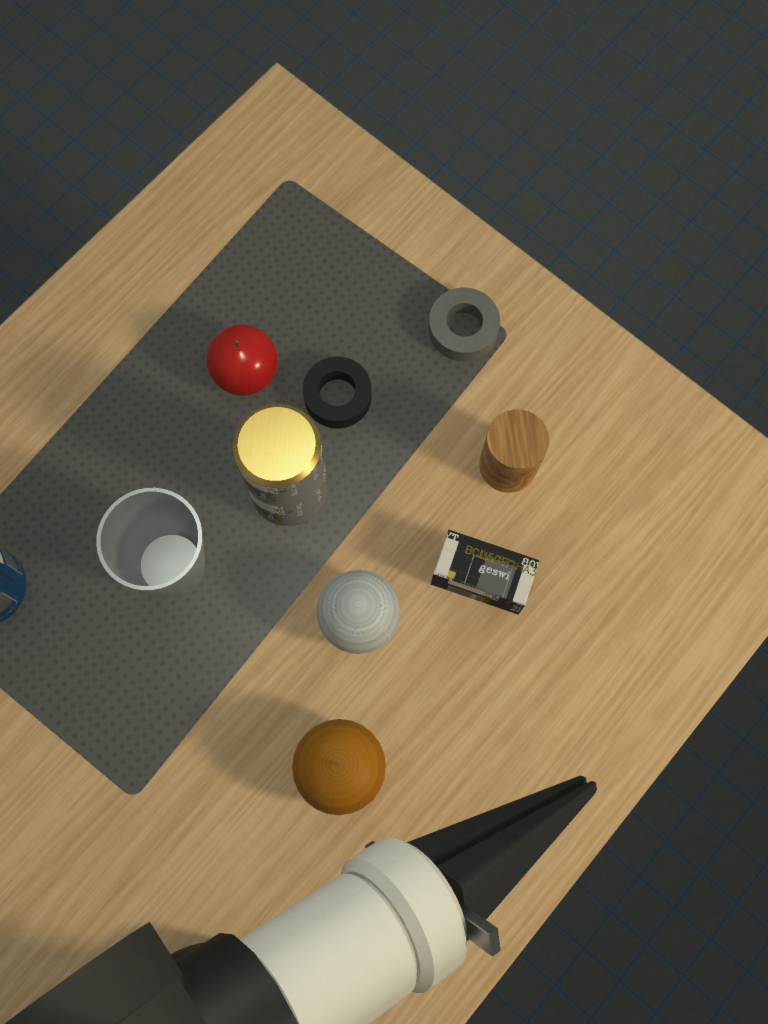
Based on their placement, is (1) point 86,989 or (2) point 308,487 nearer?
(1) point 86,989

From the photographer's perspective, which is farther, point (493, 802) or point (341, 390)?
point (341, 390)

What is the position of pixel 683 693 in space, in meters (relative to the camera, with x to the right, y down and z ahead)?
(0.244, 0.148, 0.887)

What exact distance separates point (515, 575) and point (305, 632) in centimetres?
17.9

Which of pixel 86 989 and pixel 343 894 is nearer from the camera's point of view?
pixel 86 989

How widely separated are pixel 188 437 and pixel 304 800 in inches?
12.64

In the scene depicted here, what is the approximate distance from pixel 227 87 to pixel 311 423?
1.127 m

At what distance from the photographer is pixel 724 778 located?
1.465 meters

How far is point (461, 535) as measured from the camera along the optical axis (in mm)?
875

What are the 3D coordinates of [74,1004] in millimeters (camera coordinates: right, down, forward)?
(-118, 187, 414)

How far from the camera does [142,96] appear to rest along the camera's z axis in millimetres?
1737

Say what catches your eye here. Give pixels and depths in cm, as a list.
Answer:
- cylinder (513, 450): 86.8 cm
- ball (358, 611): 83.6 cm

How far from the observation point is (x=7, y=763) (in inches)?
34.19

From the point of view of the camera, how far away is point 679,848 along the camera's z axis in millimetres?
1440

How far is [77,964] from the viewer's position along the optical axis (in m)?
0.830

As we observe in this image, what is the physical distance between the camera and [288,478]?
80.5cm

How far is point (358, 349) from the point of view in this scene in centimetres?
96.4

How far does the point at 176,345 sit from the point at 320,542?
8.71 inches
